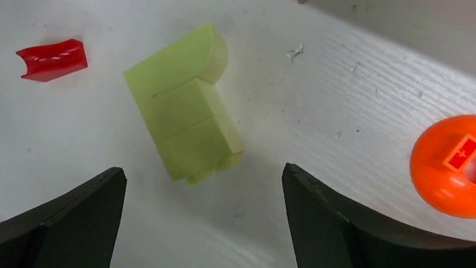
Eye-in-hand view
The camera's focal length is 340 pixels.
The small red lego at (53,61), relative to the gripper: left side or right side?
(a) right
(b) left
b
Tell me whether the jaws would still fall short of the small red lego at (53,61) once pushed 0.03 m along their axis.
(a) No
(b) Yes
b
